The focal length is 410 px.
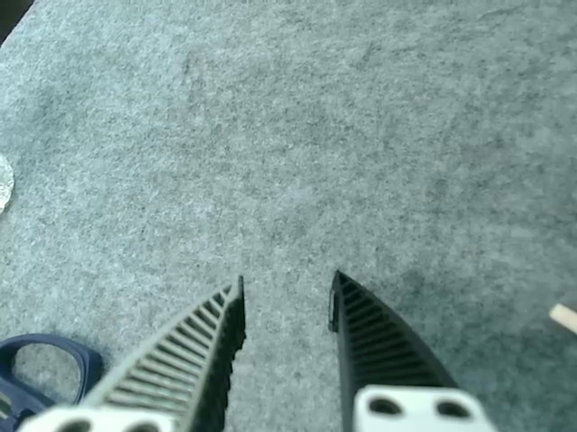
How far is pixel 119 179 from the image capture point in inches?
9.03

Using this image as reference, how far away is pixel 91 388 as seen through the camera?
0.606 feet

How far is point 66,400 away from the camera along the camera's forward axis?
0.629ft

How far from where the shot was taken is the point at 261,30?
227 mm

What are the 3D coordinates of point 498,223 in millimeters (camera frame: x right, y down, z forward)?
(83, 5, 156)

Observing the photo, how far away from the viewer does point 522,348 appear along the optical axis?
142 millimetres

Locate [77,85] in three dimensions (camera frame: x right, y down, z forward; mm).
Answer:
(-132, -83, 270)

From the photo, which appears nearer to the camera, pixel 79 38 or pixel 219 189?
pixel 219 189

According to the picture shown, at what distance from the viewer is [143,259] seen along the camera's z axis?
0.206m

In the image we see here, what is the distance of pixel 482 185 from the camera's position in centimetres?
16.3

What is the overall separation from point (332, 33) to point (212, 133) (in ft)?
0.262

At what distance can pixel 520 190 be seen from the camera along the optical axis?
0.518 ft

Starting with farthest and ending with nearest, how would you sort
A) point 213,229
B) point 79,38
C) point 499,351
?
point 79,38, point 213,229, point 499,351

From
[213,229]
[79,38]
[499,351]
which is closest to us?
[499,351]

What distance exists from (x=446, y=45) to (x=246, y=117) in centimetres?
10.0

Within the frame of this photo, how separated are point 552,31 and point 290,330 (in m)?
0.167

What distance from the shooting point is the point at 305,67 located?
0.209 meters

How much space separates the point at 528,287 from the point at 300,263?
8.5 cm

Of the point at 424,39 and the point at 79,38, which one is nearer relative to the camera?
the point at 424,39

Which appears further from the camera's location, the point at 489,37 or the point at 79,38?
the point at 79,38

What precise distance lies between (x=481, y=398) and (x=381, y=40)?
0.158 metres

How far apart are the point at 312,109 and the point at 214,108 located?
56mm

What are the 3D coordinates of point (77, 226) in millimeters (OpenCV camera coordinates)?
(-112, 8, 229)
